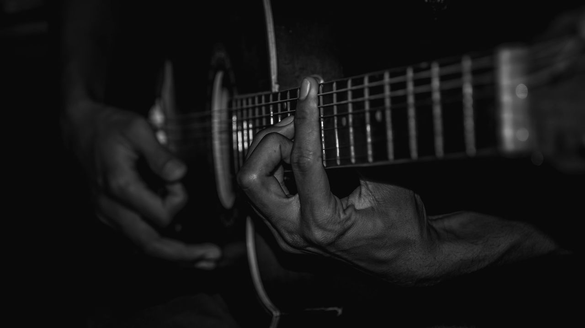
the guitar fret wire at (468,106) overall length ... 1.8 in
